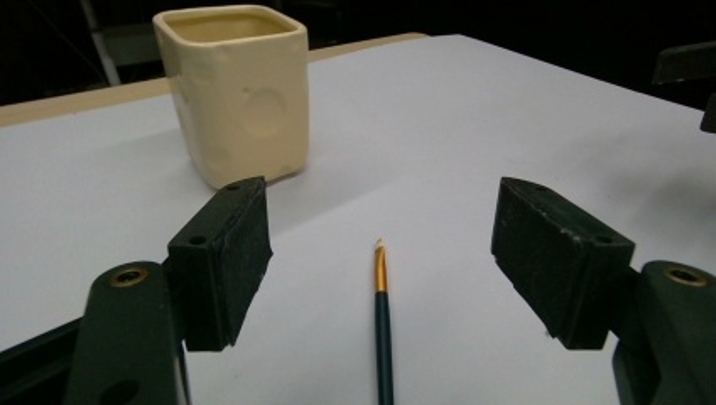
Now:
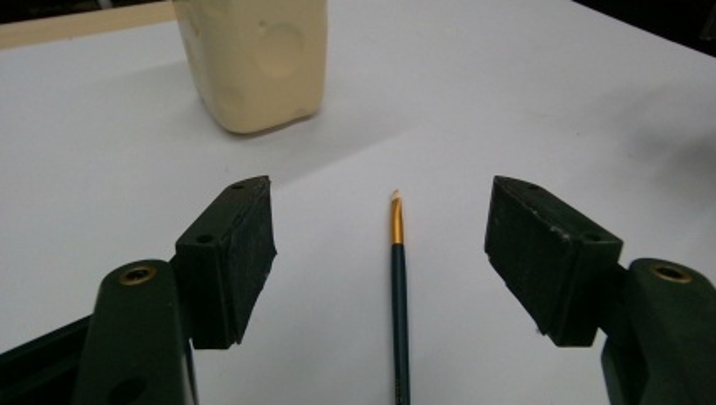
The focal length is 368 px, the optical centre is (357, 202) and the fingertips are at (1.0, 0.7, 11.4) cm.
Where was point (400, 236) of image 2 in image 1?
[384, 284]
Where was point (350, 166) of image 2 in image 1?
[335, 218]
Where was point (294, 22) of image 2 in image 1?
[276, 88]
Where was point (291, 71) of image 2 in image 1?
[275, 132]
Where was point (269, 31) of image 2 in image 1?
[253, 96]
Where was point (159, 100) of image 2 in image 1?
[152, 164]
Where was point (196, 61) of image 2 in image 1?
[187, 127]
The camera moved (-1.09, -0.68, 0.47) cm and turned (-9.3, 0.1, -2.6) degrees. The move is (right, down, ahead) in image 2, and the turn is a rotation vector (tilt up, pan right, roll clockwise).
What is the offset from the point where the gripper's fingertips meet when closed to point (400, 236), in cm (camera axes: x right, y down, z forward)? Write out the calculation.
Match in image 1: (384, 284)
Lens distortion: small
Without the rotation = (384, 284) rotated by (9.3, -0.1, 2.6) degrees = (380, 224)
Shift in x = 380 - 400 = -20 px
Pixels from centre = 380 - 357 = 23 px
Depth = (focal length * move right - pixels from centre * move ahead) / shift = (368 * (-1.09) - 23 * 0.47) / (-20) = (-401.12 - 10.81) / (-20) = -411.93 / (-20) = 20.6 cm
Right of the camera = (x - centre x) * depth / focal length = (400 - 357) * 20.6 / 368 = 2.4 cm
Down from the camera = (y - centre y) * depth / focal length = (236 - 202) * 20.6 / 368 = 1.9 cm
From the fingertips = (right, down, depth) - fingertips = (2.4, 1.9, 20.6) - (1.0, 0.7, 11.4) = (1.4, 1.2, 9.2) cm
Between the fingers? no
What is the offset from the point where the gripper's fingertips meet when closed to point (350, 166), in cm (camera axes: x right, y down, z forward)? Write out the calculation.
Match in image 1: (335, 218)
Lens distortion: small
Without the rotation = (335, 218) rotated by (9.3, -0.1, 2.6) degrees = (335, 157)
Shift in x = 335 - 350 = -15 px
Pixels from centre = 335 - 357 = -22 px
Depth = (focal length * move right - pixels from centre * move ahead) / shift = (368 * (-1.09) - (-22) * 0.47) / (-15) = (-401.12 - (-10.34)) / (-15) = -390.78 / (-15) = 26.1 cm
Right of the camera = (x - centre x) * depth / focal length = (350 - 357) * 26.1 / 368 = -0.5 cm
Down from the camera = (y - centre y) * depth / focal length = (166 - 202) * 26.1 / 368 = -2.6 cm
From the fingertips = (right, down, depth) - fingertips = (-0.5, -2.6, 26.1) - (1.0, 0.7, 11.4) = (-1.5, -3.3, 14.7) cm
Between the fingers? no
